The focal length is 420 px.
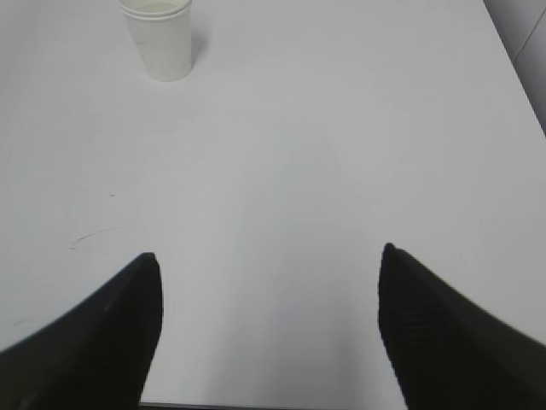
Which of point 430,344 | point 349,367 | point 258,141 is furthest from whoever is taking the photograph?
point 258,141

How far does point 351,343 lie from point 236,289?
97mm

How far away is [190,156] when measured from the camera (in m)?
0.41

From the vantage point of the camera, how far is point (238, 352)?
30.8 centimetres

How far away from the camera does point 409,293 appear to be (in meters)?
0.10

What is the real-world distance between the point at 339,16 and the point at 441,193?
0.990ft

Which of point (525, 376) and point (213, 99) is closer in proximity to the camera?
point (525, 376)

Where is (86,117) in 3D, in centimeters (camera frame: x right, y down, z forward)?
(-19.4, -7.4, 43.3)

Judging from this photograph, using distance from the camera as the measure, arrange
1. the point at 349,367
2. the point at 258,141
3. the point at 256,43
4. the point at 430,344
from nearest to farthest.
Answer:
the point at 430,344 < the point at 349,367 < the point at 258,141 < the point at 256,43

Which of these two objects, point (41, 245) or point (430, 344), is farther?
point (41, 245)

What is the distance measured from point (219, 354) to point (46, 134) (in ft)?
0.91

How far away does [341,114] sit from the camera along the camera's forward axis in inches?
18.19

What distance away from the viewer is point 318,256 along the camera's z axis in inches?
14.08

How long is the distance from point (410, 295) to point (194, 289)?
10.12 inches

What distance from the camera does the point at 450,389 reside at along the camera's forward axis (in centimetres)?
8.2

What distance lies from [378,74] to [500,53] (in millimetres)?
177

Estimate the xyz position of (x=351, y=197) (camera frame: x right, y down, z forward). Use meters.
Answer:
(0.072, 0.008, 0.397)

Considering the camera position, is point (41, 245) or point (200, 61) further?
point (200, 61)

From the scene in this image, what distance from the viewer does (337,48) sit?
53.3cm

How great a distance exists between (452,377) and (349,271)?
27.5 centimetres

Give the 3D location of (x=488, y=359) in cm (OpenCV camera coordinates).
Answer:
(3.6, 2.9, 7.1)

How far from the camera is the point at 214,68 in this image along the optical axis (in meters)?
0.49

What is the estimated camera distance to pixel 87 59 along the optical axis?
486 mm
